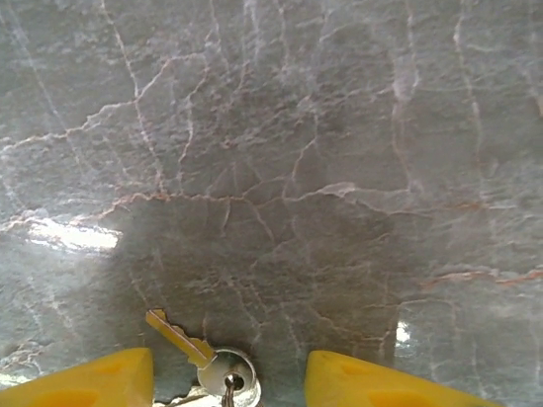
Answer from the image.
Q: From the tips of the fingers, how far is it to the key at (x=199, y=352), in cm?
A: 0.9
